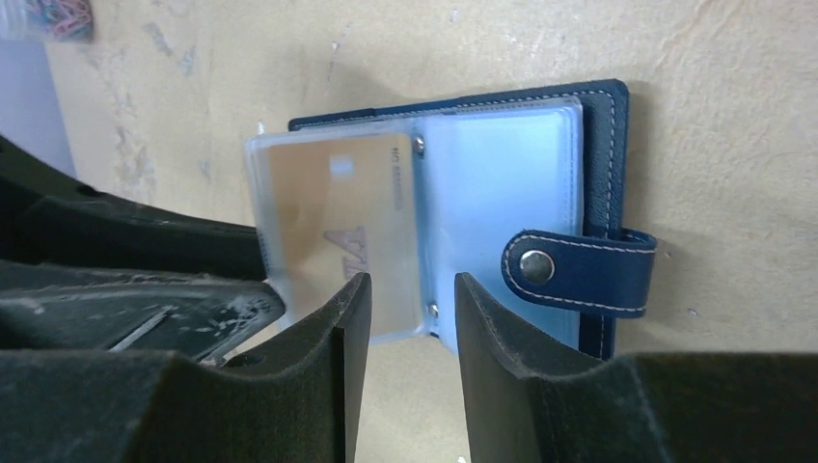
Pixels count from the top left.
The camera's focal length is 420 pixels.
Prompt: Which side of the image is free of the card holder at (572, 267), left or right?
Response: Left.

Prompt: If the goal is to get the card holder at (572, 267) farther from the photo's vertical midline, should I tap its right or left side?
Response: Left.

